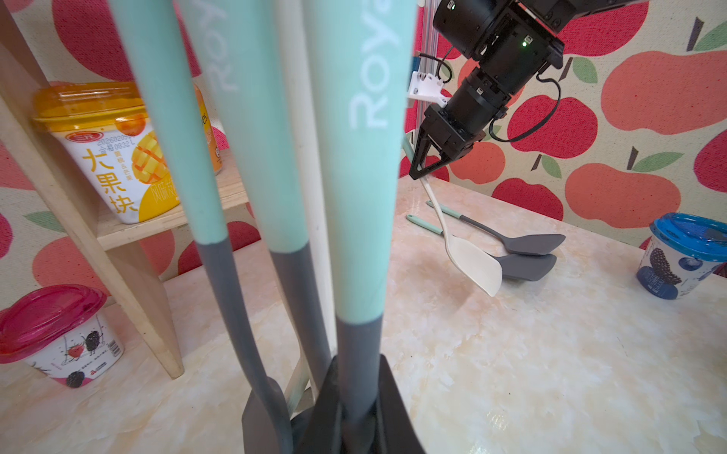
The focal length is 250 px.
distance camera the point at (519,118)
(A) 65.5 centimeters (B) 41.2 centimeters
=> (A)
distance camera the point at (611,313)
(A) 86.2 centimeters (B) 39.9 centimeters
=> (B)
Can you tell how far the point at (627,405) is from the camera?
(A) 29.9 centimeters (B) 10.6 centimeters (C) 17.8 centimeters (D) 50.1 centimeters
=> (A)
